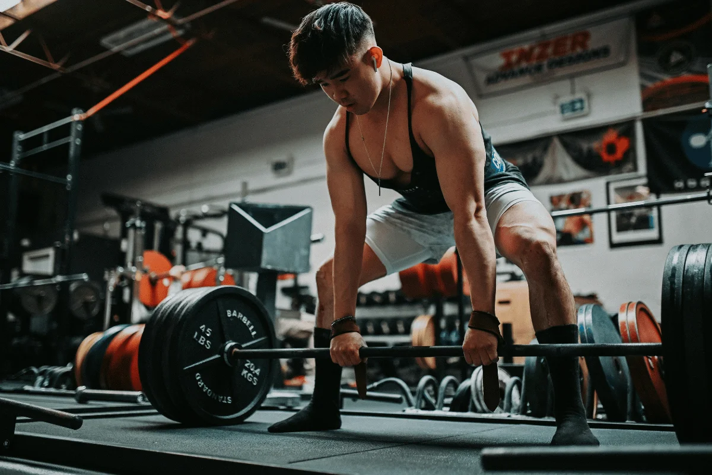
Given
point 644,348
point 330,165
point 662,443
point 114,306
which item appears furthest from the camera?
point 114,306

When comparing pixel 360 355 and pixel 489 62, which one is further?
pixel 489 62

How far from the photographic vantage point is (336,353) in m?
1.77

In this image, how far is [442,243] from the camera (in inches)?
84.4

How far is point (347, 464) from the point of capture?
132cm

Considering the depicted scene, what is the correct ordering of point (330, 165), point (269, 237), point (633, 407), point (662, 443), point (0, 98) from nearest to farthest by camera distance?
point (662, 443) → point (330, 165) → point (633, 407) → point (269, 237) → point (0, 98)

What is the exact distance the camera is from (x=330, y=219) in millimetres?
8094

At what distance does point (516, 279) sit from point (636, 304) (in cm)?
344

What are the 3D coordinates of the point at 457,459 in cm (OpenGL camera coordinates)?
(24, -53, -142)

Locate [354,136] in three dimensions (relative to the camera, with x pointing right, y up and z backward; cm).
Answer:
(0, 33, -196)

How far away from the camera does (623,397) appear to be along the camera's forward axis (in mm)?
2568

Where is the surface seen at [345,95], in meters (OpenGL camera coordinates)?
(-0.03, 0.40, -1.70)

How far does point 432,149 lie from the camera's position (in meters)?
1.74

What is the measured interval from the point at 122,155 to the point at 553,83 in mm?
7764

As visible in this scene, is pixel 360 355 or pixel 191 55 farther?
pixel 191 55

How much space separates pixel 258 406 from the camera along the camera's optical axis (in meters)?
2.38

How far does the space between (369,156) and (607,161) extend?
498cm

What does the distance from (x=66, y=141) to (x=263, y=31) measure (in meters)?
3.02

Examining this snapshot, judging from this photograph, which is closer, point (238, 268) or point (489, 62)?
point (238, 268)

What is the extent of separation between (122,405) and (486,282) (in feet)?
7.19

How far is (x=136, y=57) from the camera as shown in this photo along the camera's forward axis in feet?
26.1

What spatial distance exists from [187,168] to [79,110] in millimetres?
5104

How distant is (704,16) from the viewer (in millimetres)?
5781
